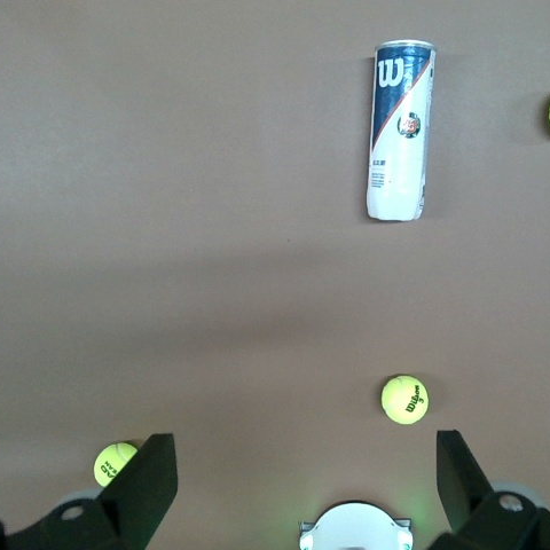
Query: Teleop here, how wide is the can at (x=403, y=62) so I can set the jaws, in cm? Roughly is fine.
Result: approximately 7 cm
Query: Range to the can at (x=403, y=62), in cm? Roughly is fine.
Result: approximately 52 cm
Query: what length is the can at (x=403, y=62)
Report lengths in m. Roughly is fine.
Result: approximately 0.21 m
